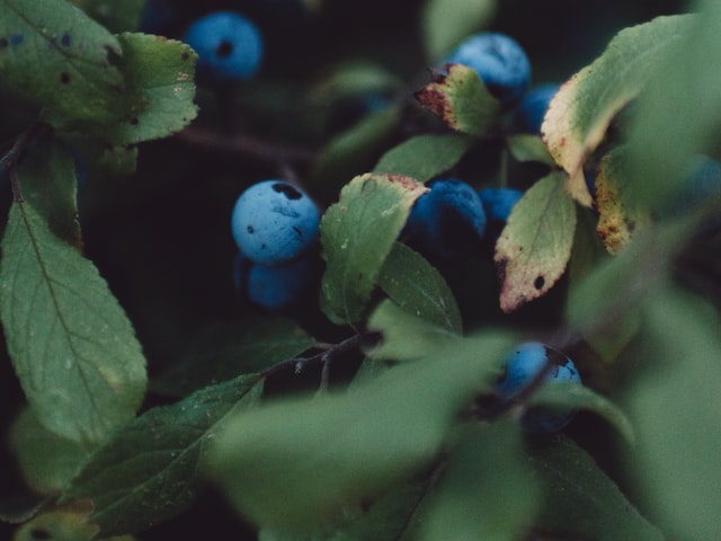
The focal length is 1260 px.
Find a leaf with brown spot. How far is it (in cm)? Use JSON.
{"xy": [606, 94], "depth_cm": 17.2}
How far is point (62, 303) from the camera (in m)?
0.178
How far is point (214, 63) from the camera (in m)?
0.224
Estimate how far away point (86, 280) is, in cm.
18.0
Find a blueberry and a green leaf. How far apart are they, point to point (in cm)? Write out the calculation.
Blueberry: pixel (525, 375), depth ≈ 17.2 cm
Green leaf: pixel (347, 437), depth ≈ 13.3 cm
Offset across the image ≈ 2.4 cm
Depth offset = 17.2 - 13.3 = 3.9 cm
Total distance = √(offset across the image² + depth offset²) = √(2.4² + 3.9²) = 4.6 cm
